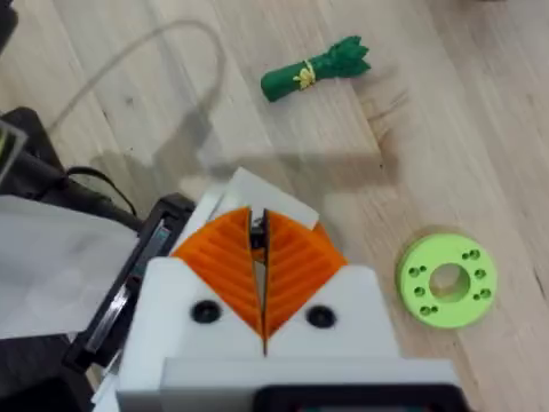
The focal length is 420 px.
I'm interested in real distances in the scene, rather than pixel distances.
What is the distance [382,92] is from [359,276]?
0.984ft

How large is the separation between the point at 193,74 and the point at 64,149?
146mm

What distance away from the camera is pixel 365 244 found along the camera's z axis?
1.346 ft

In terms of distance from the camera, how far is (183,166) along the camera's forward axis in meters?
0.401

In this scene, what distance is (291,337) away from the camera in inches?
4.48

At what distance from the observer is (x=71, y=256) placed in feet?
0.584

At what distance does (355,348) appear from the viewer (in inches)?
4.37

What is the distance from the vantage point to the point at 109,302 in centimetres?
20.6

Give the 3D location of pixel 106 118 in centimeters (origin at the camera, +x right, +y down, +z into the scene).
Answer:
(-16.2, -8.5, 39.6)

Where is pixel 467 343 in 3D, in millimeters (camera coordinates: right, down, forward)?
(188, 135, 420)

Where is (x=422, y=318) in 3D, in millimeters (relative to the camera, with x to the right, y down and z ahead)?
(137, 105, 396)

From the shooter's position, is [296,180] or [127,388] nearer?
[127,388]

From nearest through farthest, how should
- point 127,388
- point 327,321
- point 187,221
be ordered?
point 127,388 → point 327,321 → point 187,221

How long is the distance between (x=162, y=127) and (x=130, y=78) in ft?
0.183

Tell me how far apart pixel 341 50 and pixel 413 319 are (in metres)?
0.265

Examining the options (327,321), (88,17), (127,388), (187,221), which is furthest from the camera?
(88,17)

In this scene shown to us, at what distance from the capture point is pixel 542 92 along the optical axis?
1.311ft

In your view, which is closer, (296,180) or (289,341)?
(289,341)

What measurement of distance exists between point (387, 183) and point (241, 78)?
0.171 meters

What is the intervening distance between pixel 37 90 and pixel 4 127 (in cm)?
32.5

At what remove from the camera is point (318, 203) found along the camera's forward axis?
0.406m

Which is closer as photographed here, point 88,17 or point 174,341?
point 174,341

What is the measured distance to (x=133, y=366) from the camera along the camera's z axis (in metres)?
0.103
